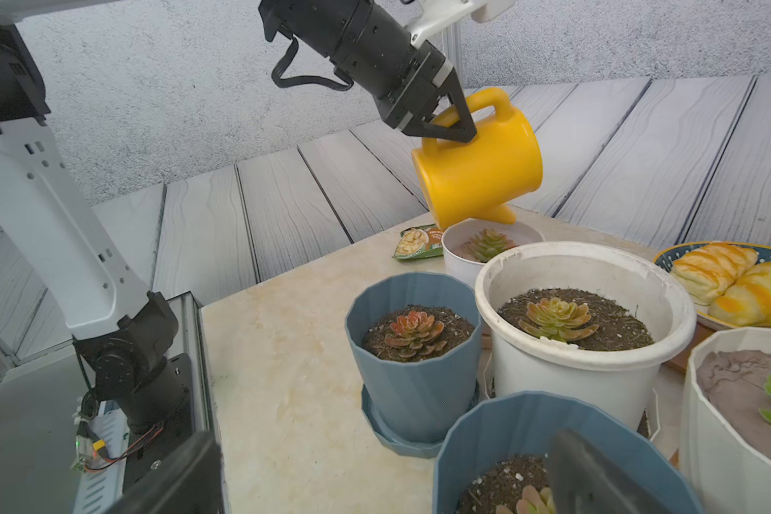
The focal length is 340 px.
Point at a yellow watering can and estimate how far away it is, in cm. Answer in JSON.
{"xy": [473, 175], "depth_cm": 35.0}
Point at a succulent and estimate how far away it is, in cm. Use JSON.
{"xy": [415, 329], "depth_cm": 33.7}
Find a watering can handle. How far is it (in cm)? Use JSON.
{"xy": [493, 98], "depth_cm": 33.7}
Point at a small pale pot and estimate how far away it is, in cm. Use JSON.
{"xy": [605, 378], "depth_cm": 23.6}
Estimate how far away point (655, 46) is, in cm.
54.2
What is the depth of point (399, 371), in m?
0.29
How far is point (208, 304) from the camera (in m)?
0.68
